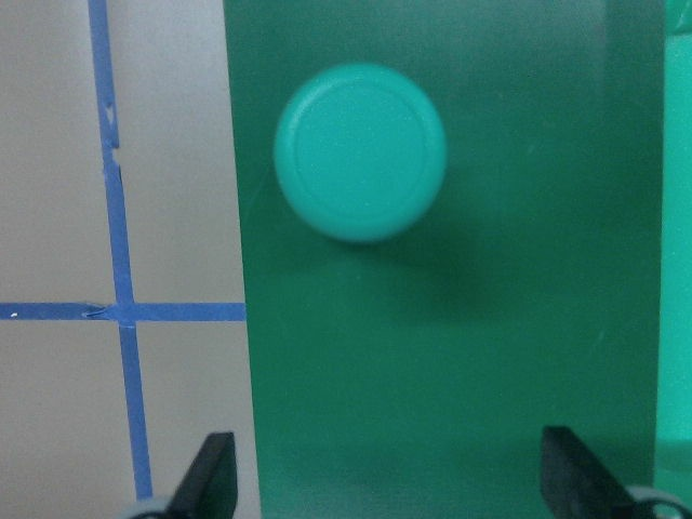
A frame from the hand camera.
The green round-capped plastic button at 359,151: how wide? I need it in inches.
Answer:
Probably around 2.1 inches.
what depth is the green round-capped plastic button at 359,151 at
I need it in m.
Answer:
About 0.147 metres from the camera.
